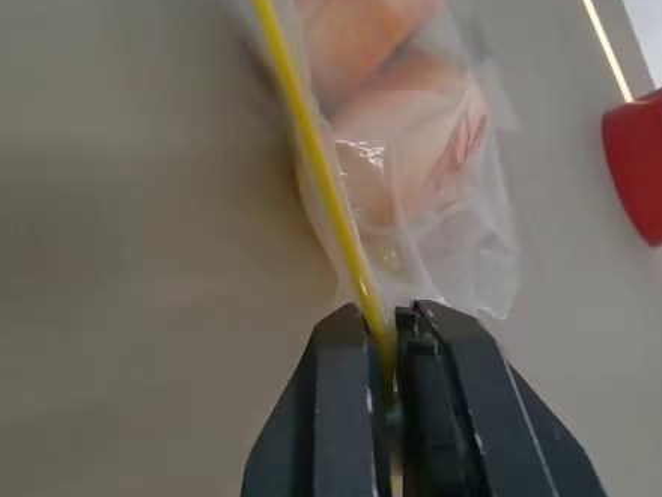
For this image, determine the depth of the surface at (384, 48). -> 16.8 centimeters
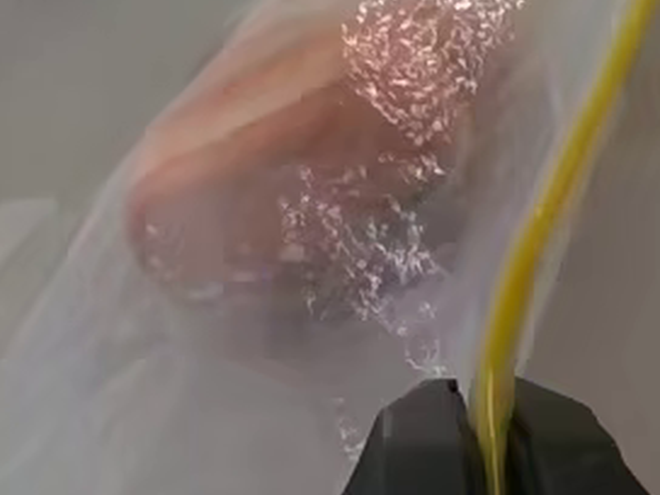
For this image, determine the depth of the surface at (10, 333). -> 24.4 centimeters
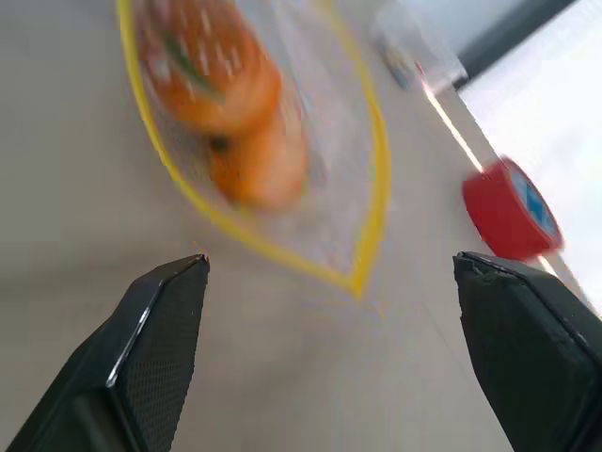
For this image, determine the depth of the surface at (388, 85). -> 39.0 centimeters
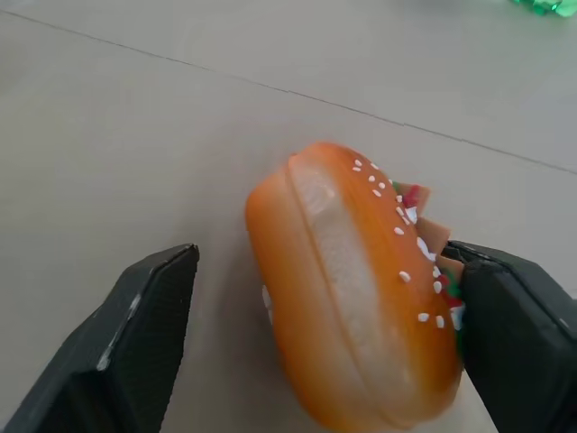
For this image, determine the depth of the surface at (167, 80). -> 16.8 centimeters
